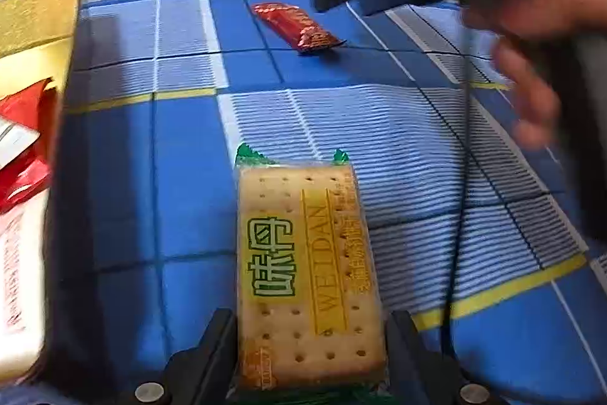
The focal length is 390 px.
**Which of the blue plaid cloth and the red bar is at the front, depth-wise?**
the blue plaid cloth

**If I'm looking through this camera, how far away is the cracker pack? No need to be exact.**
around 123 millimeters

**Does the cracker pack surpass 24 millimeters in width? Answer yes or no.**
yes

